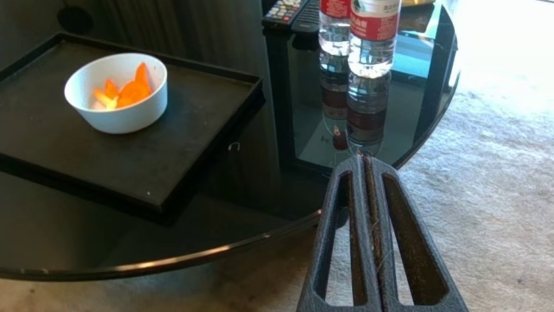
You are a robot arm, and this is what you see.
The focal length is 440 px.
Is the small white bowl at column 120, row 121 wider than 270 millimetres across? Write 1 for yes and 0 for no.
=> 0
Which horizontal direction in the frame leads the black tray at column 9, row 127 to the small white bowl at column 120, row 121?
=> right
